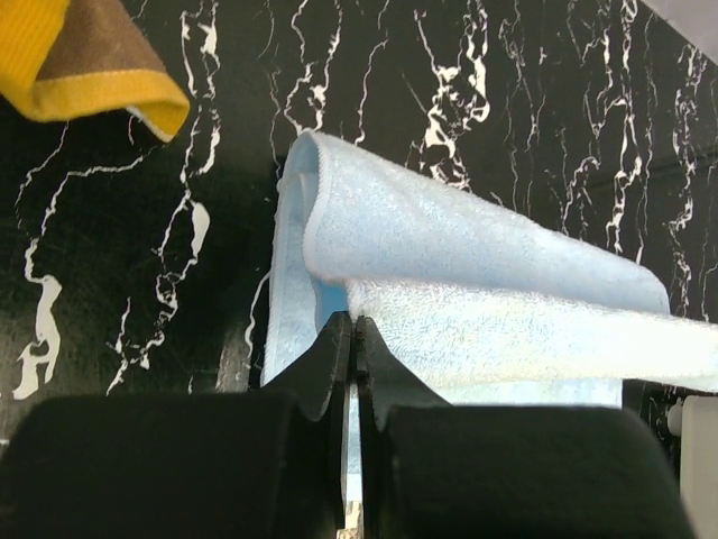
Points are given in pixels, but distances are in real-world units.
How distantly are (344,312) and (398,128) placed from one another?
182 mm

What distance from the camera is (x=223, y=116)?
23.3 cm

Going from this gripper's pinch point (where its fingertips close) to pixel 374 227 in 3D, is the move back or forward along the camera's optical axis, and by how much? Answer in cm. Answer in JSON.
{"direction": "forward", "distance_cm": 6.3}

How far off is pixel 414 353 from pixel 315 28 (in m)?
0.209

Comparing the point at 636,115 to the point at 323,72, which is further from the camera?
the point at 636,115

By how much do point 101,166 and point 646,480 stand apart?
0.231 metres

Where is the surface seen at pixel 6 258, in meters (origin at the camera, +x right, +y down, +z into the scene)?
(-0.150, -0.006, 0.183)

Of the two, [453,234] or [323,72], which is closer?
[453,234]

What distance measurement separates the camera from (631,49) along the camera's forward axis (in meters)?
0.445

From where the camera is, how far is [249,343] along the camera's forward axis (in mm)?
232

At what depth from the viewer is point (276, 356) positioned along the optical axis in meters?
0.226

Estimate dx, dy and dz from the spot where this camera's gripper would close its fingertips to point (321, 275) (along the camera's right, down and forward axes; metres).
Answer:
(-0.015, -0.018, 0.043)

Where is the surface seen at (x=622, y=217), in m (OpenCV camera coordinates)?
(0.251, -0.054, 0.416)

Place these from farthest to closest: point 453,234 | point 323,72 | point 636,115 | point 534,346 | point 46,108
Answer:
point 636,115
point 323,72
point 453,234
point 534,346
point 46,108

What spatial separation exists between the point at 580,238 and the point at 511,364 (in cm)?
23.7

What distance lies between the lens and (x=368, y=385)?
3.47 inches

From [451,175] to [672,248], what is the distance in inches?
12.21

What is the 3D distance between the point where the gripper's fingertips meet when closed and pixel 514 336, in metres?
0.080

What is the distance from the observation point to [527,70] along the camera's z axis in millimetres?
361

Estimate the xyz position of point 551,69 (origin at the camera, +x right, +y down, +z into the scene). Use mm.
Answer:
(165, -177, 376)

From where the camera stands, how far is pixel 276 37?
250 mm

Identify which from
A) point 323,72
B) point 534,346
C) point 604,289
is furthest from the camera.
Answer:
point 604,289

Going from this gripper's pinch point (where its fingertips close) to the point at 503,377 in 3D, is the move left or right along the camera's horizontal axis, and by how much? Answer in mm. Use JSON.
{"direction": "right", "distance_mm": 65}

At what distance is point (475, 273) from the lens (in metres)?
0.244

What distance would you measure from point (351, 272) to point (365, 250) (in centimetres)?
1.3

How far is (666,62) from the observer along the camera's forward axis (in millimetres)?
480
